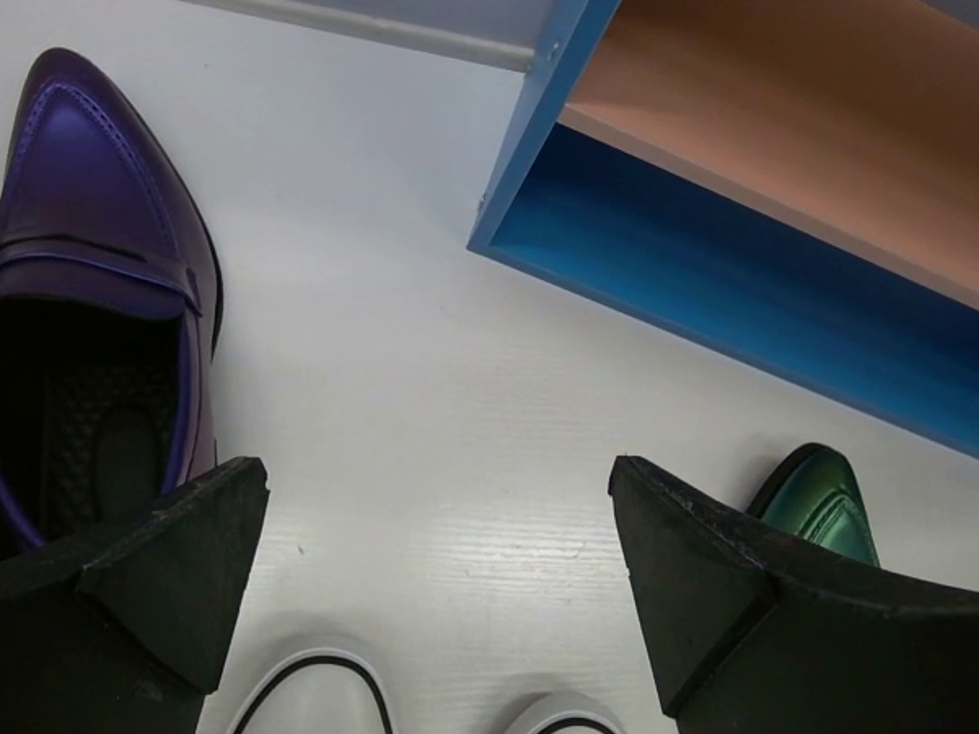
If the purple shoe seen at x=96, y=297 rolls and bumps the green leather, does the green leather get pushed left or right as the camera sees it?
Right.
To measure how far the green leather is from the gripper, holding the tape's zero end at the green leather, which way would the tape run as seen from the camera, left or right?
Left.
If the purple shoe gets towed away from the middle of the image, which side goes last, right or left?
Right.
